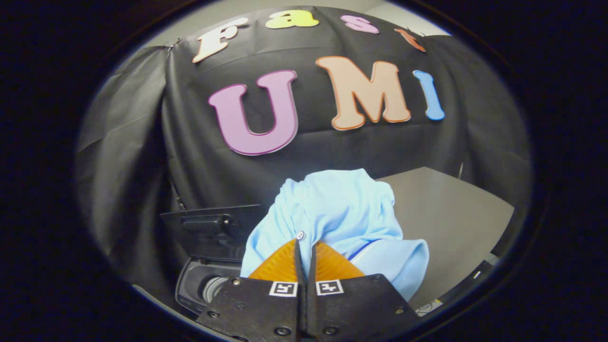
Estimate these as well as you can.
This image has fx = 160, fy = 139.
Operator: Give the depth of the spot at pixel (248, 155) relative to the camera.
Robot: approximately 49.4 centimeters
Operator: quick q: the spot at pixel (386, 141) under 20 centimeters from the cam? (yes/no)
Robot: no
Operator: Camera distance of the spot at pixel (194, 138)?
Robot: approximately 44.9 centimeters
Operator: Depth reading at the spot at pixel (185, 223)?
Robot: approximately 30.0 centimeters
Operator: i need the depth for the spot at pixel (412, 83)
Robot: approximately 40.2 centimeters
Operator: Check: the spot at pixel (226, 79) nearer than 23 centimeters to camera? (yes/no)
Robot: no
